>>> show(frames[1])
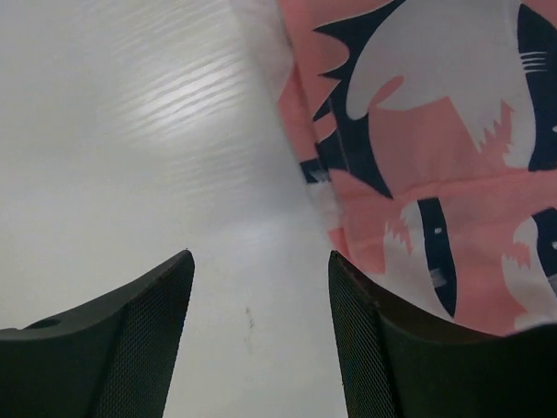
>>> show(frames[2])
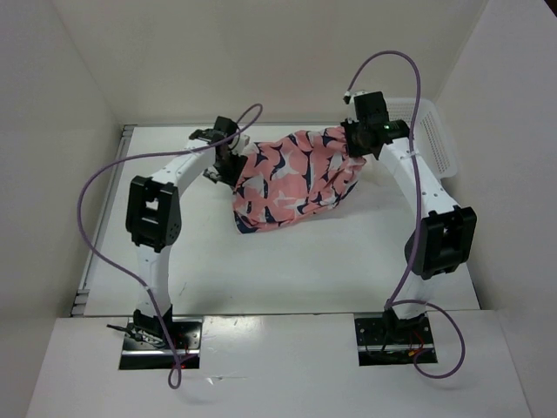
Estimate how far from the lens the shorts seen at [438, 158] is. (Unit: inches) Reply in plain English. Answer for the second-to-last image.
The estimated depth of the shorts seen at [438, 158] from the camera is 7.1 inches.
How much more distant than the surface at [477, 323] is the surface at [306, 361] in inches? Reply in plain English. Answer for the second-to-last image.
Compared with the surface at [477, 323], the surface at [306, 361] is farther from the lens by 1.8 inches.
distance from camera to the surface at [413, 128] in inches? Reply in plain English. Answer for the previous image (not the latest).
The distance between the lens and the surface at [413, 128] is 6.9 inches.
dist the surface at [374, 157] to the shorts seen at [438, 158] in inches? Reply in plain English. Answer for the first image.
The surface at [374, 157] and the shorts seen at [438, 158] are 1.3 inches apart.
